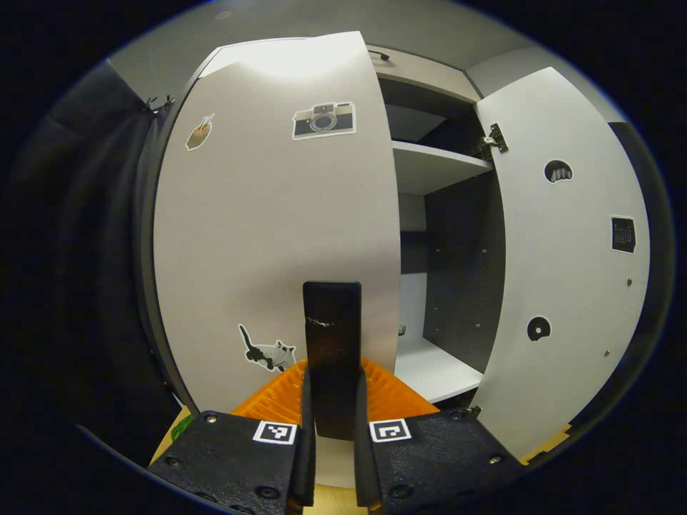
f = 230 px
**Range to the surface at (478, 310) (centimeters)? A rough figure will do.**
I'd say 38 centimeters.

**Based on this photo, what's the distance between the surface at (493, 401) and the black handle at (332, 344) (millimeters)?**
That's roughly 403 millimeters.

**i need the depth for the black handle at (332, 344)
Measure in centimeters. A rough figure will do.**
Close to 11 centimeters.

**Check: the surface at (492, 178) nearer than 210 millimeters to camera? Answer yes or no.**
no

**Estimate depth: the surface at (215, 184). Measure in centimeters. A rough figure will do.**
Around 18 centimeters.

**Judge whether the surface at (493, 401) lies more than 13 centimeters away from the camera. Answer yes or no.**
yes

